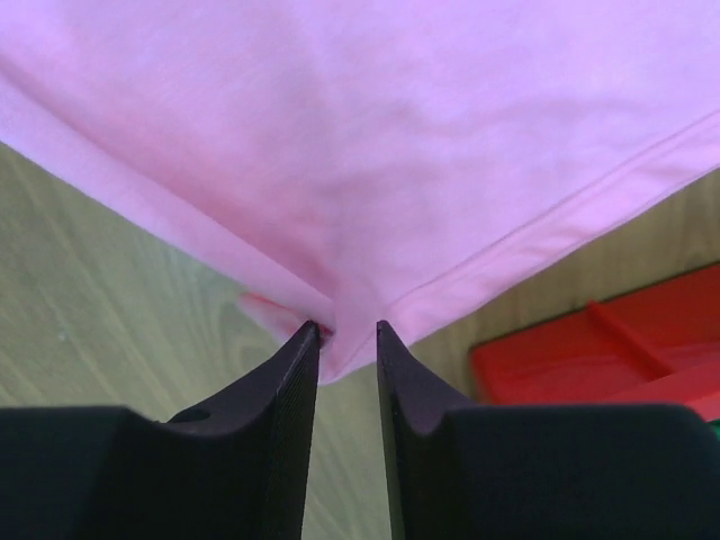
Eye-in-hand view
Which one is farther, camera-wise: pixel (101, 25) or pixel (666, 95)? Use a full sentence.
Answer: Ranking pixel (101, 25) and pixel (666, 95) by depth, the farther comes out as pixel (666, 95).
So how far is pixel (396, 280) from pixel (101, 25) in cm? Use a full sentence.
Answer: Measured in 3D, the distance from pixel (396, 280) to pixel (101, 25) is 13.4 centimeters.
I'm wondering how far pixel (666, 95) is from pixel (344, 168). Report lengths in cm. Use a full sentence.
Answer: In the real scene, pixel (344, 168) and pixel (666, 95) are separated by 12.9 centimeters, point to point.
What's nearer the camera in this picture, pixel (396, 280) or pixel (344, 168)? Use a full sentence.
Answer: Of pixel (344, 168) and pixel (396, 280), the one nearer the lens is pixel (344, 168).
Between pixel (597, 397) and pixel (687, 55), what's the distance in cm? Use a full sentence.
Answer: Measured point to point, pixel (597, 397) and pixel (687, 55) are 13.3 centimeters apart.
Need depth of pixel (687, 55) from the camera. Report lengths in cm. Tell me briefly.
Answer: Pixel (687, 55) is at a depth of 16.4 centimeters.
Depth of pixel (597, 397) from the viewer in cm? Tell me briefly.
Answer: Judging by eye, pixel (597, 397) is 16.0 centimeters from the camera.
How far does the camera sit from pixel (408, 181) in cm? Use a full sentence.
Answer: From where the picture was taken, pixel (408, 181) is about 16.9 centimeters away.
